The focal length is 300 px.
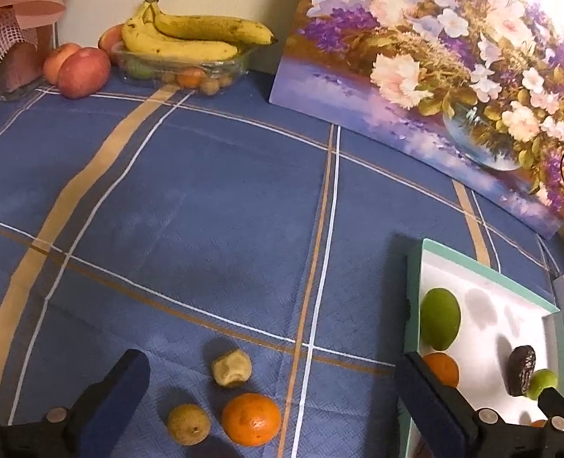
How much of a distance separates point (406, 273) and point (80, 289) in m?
0.283

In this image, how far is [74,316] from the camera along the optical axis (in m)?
0.165

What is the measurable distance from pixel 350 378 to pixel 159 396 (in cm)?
13.6

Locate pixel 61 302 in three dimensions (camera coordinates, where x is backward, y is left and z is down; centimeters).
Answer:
(-16.7, 16.2, 4.9)

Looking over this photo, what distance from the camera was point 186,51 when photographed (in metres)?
0.309

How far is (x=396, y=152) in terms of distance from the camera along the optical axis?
1.273 feet

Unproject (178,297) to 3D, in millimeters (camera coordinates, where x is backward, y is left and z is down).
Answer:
(-197, 74, 48)

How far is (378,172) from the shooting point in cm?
34.1

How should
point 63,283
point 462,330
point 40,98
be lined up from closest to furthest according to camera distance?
point 63,283
point 462,330
point 40,98

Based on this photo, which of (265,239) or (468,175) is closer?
(265,239)

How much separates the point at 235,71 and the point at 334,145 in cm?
16.6

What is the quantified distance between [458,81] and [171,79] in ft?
1.263

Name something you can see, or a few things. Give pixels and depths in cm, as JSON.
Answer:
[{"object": "yellowish round fruit", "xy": [189, 423], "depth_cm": 13.4}, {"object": "pale bitten-looking fruit", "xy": [231, 367], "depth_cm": 16.1}, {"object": "blue checked tablecloth", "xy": [178, 215], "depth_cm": 23.6}]

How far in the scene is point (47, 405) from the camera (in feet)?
0.402

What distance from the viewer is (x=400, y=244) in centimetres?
28.1

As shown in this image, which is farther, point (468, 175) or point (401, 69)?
point (468, 175)

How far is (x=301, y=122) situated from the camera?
1.188 feet

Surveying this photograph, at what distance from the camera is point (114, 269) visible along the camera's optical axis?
194 mm
